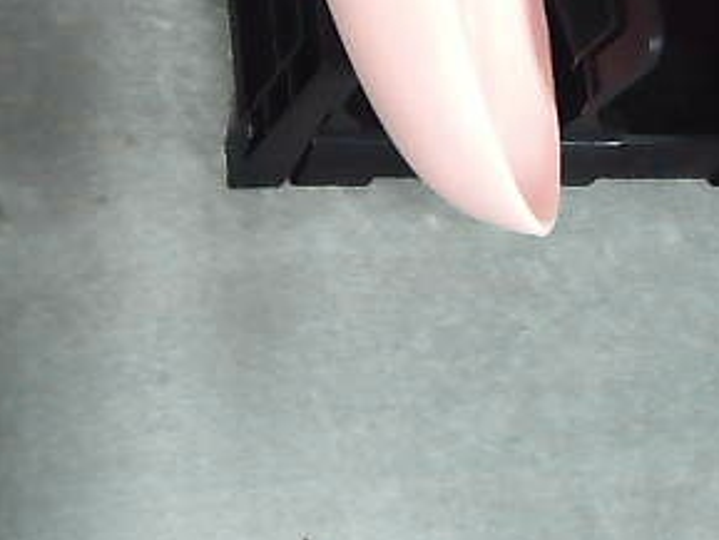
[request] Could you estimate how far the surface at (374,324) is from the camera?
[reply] about 32.9 cm
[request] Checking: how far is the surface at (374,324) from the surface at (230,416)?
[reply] about 5.2 cm
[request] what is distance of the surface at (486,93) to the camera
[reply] about 21.5 cm
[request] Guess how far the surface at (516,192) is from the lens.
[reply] about 23.7 cm
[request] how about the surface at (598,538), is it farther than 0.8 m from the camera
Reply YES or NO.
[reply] NO
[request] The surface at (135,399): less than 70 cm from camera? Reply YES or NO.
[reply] YES
